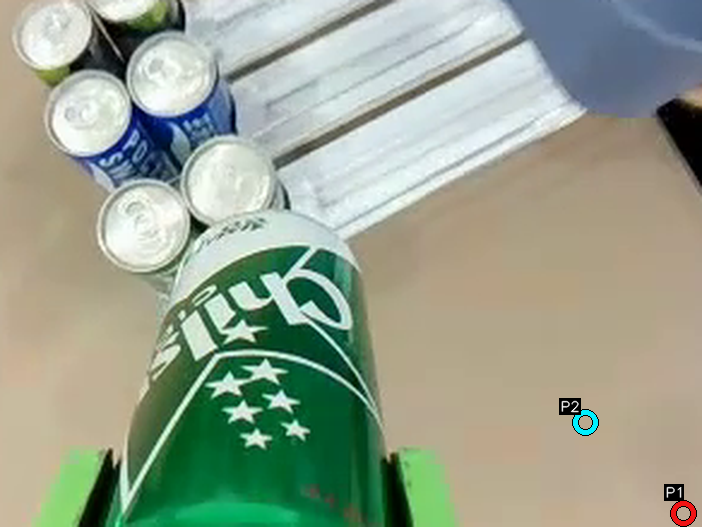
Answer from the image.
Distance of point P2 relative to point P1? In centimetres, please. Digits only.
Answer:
10.1
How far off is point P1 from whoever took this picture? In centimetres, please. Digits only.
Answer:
56.4
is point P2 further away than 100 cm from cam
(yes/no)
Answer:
no
